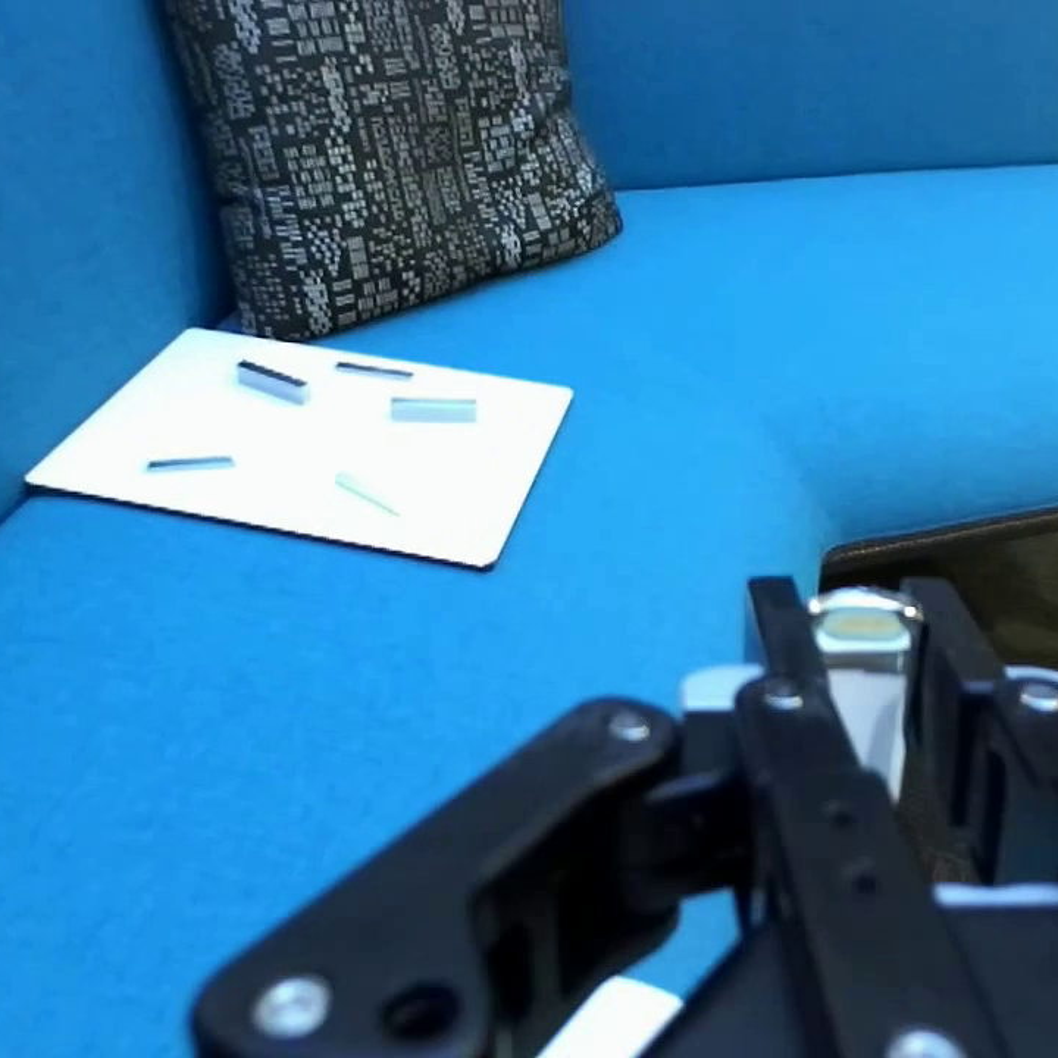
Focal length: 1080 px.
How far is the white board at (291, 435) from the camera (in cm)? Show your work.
Actual size ~ 28.7 cm
Opposite edges: (106, 402), (534, 479)
Size in the image = sqrt((534 - 106)**2 + (479 - 402)**2) = 435 px
Depth = focal length * actual size / size in the image = 1080 * 28.7 / 435 = 71.3 cm
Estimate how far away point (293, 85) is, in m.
0.741
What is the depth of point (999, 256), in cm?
100.5
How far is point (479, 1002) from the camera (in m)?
0.085
